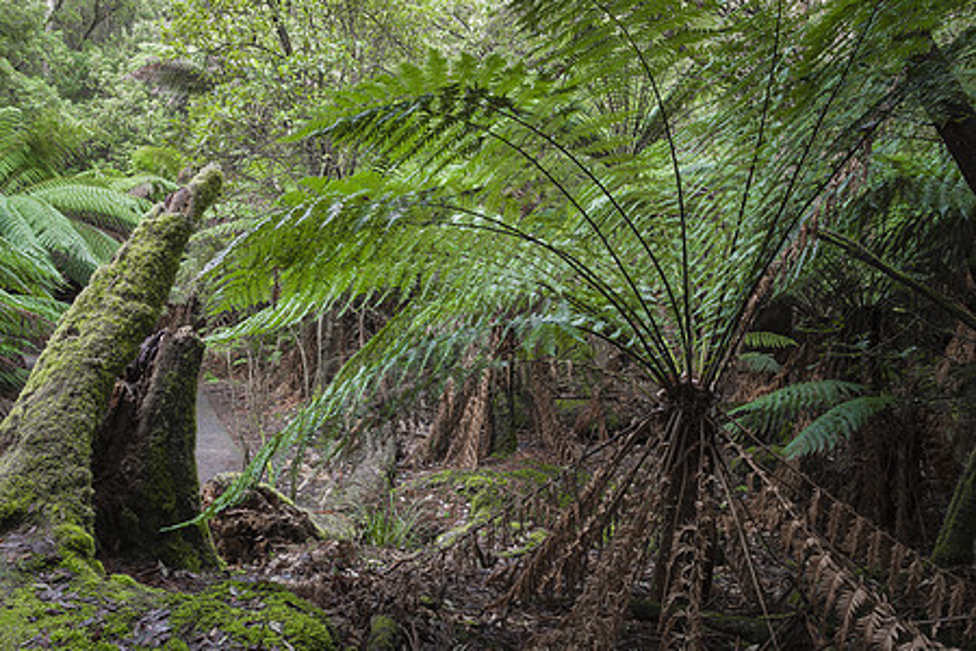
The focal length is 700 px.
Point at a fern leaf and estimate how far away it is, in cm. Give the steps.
Pixel: (792, 402)
Edges: (732, 415), (859, 385)
Span in the image = √((859 - 732)² + (415 - 385)²) = 130 px
Physical span ≈ 70.8 cm
Depth = focal length × physical span / span in the image = 700 × 70.8 / 130 = 381.2 cm
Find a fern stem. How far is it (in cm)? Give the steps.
Pixel: (606, 241)
Edges: (512, 113), (679, 374)
Span in the image = √((679 - 512)² + (374 - 113)²) = 310 px
Physical span ≈ 110.4 cm
Depth = focal length × physical span / span in the image = 700 × 110.4 / 310 = 249.3 cm
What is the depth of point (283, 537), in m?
3.897
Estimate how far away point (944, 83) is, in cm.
241.9
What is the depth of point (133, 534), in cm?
319.8
